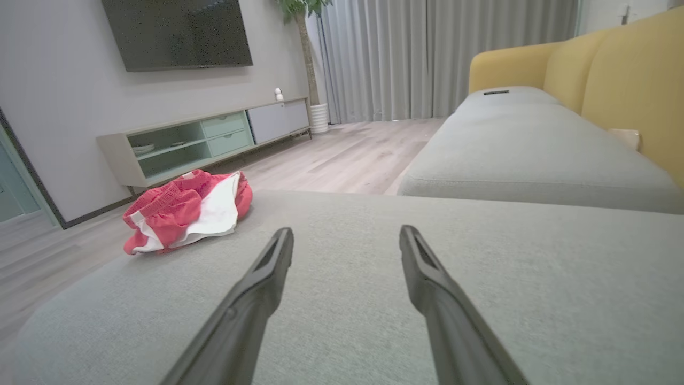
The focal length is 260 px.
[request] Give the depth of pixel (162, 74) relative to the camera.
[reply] 2.07 m
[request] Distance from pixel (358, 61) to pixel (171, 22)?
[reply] 2.41 m
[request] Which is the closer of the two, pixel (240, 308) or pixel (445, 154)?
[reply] pixel (240, 308)
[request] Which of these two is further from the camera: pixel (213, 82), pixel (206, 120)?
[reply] pixel (213, 82)
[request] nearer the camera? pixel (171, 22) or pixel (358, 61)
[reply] pixel (171, 22)
